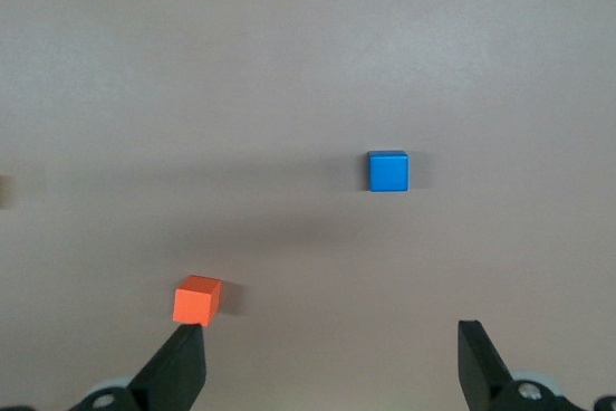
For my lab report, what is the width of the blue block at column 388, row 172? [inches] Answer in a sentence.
It measures about 2 inches.

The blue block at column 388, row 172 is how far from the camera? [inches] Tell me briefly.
Roughly 22 inches from the viewpoint.

